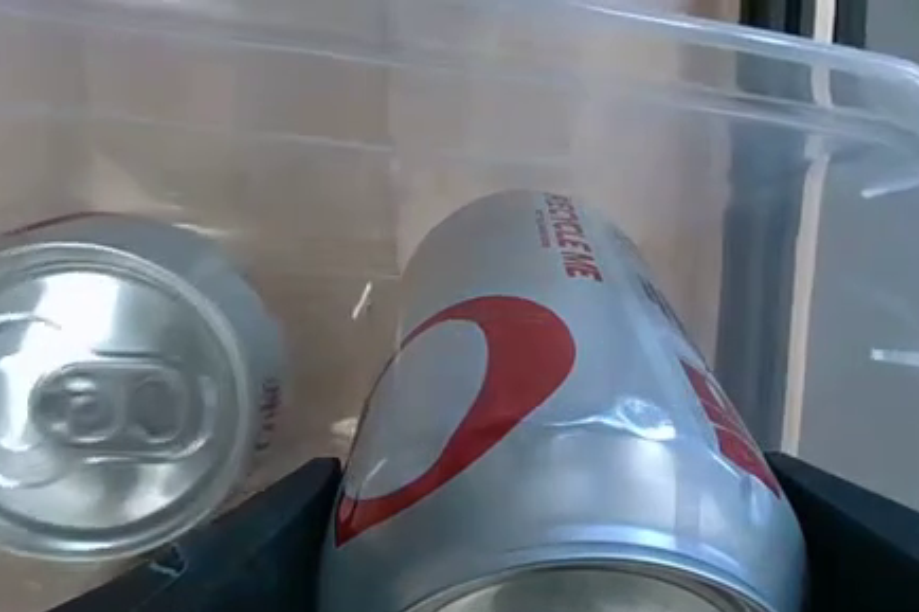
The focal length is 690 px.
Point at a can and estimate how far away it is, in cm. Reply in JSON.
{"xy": [560, 583], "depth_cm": 7.9}
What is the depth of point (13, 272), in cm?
11.7
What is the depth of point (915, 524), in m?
0.08
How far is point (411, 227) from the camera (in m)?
0.25
